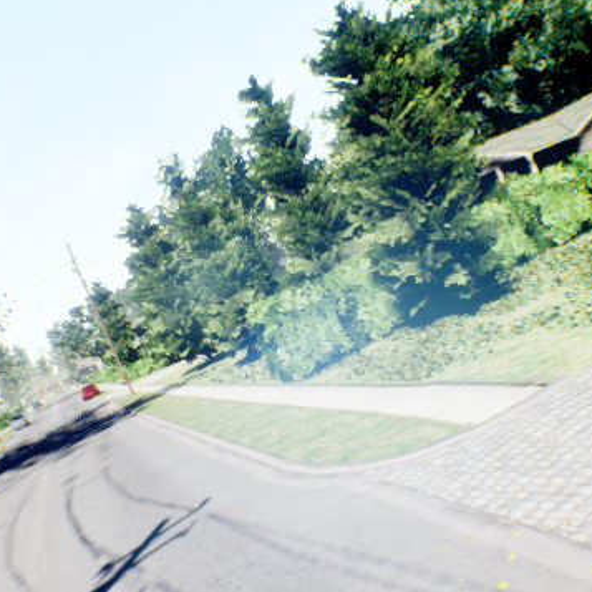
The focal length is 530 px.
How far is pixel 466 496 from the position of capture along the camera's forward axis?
6.01 m

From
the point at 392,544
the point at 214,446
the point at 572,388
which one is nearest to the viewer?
the point at 392,544

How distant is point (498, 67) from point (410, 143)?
189 ft

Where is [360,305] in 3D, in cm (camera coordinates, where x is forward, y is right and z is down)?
(1777, 203, 37)

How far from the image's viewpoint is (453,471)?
22.0 feet

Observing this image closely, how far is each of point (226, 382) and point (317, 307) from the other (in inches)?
302

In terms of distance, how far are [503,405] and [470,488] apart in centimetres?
219

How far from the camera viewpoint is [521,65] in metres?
56.9

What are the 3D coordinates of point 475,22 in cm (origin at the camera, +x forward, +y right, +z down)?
(6281, 1960, -3046)

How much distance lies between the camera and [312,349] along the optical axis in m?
18.0

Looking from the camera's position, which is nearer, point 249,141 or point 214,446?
point 214,446

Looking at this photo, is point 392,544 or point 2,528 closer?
point 392,544

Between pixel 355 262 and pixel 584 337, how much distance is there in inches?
335

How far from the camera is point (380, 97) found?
1646cm

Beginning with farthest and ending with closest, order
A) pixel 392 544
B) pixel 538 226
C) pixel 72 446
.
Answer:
pixel 72 446 → pixel 538 226 → pixel 392 544

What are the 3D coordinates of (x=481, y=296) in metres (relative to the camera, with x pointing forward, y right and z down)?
(18.17, 5.99, 0.05)

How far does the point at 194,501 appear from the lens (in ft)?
31.2

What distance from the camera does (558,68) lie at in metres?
54.5

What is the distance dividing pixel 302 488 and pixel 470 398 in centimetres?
308

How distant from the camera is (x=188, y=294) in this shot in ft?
116

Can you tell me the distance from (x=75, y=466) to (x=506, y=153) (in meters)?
32.0

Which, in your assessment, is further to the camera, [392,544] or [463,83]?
[463,83]

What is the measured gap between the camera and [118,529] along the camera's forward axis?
9615 millimetres
